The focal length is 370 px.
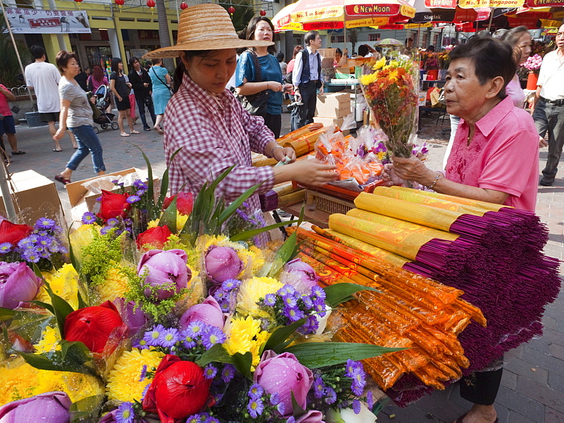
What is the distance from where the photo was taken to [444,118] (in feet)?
35.6

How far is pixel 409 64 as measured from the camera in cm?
206

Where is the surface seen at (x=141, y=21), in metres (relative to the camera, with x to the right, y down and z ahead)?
(-8.27, -11.16, 21.78)

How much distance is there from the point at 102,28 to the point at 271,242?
2282cm

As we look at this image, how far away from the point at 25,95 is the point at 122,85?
666 cm

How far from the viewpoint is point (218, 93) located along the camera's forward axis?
1.88 metres

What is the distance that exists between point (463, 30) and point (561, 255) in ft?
50.2

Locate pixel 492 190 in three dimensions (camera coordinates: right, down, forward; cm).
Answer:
(101, -10, 176)

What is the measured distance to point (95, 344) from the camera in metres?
0.75

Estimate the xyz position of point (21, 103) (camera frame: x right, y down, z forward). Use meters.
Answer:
(-9.53, -3.95, 13.56)

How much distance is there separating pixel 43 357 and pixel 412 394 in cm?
99

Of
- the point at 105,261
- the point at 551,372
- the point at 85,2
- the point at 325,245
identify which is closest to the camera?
the point at 105,261

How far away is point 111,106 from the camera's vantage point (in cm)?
1170

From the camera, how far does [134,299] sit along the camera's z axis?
82 centimetres

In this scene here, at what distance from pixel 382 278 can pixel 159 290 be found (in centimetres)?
79

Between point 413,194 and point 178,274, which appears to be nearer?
point 178,274

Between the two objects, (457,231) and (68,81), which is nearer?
(457,231)

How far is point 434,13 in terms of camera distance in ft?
38.6

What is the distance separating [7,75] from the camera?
14.3m

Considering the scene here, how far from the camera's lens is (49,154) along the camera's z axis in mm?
8435

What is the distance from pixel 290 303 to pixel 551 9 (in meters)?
13.3

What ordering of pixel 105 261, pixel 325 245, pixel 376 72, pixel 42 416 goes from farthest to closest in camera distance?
pixel 376 72, pixel 325 245, pixel 105 261, pixel 42 416

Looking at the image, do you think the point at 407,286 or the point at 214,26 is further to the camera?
the point at 214,26
